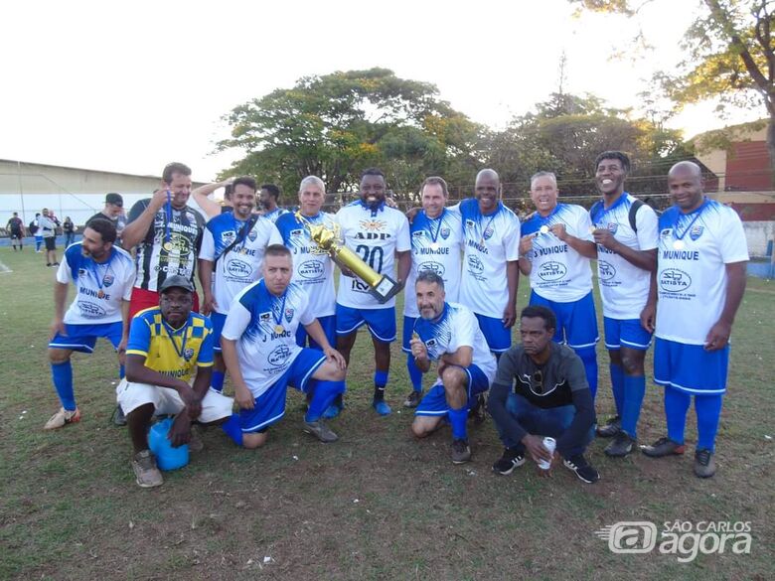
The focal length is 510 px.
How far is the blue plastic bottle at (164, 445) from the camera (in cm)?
375.2
